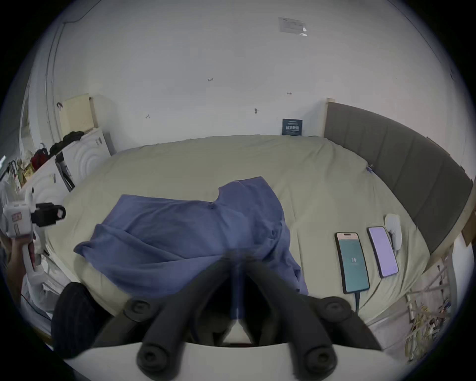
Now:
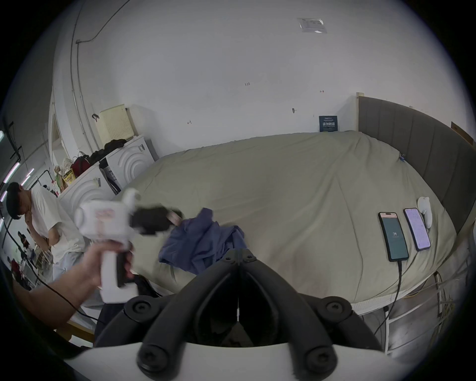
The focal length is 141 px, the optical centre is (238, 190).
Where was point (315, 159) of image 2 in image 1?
[267, 165]
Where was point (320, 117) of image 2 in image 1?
[284, 120]
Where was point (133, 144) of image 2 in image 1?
[90, 137]
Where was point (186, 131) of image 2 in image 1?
[144, 126]
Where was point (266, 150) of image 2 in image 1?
[218, 152]
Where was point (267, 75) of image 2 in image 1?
[233, 72]
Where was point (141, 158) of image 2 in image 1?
[97, 152]
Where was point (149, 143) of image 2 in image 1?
[108, 137]
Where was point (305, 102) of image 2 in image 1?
[270, 103]
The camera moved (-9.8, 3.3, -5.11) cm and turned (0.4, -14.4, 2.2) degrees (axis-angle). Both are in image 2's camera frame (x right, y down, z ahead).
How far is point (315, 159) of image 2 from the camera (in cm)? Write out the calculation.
Same point in image 1: (267, 165)
Lens distortion: too large to triangulate
Depth: about 59.9 cm
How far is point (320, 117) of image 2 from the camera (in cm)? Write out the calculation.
Same point in image 1: (284, 120)
Lens distortion: too large to triangulate
Depth: about 97.8 cm
